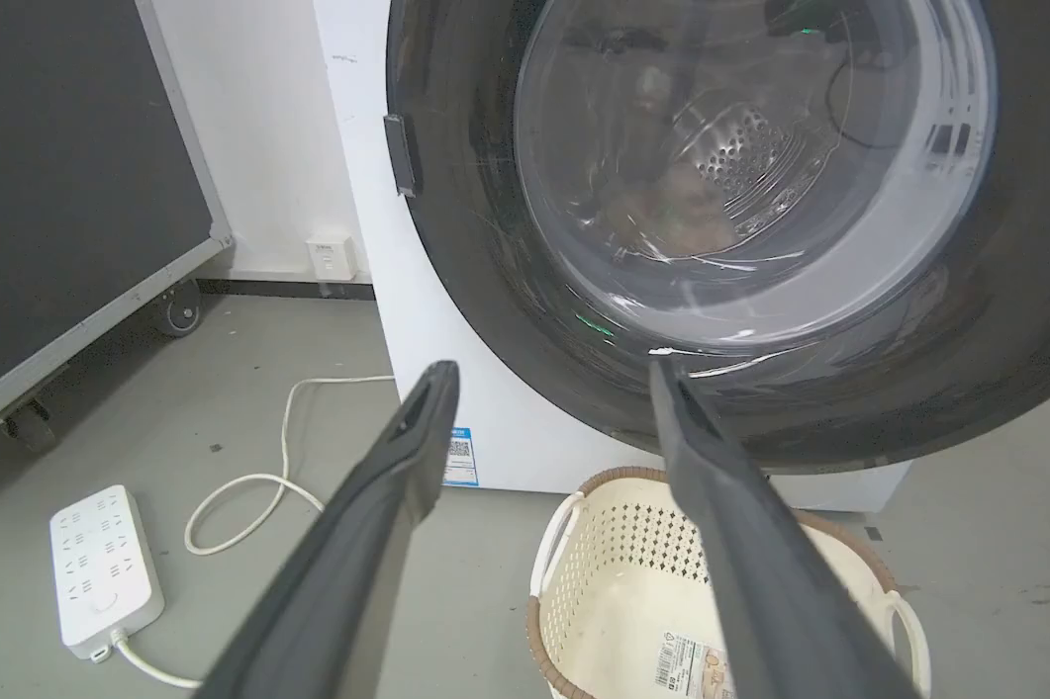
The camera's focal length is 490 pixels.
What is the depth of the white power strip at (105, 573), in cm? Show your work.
Physical span ≈ 11.0 cm
Endpoints: (56, 588), (151, 560)
Span in pixels = √((151 − 56)² + (588 − 560)²) = 99 px
Distance from the camera = focal length × physical span ÷ span in pixels = 490 × 11.0 ÷ 99 = 54.4 cm
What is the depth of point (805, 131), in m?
0.404
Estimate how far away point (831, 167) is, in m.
0.414
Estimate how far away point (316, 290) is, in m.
1.170
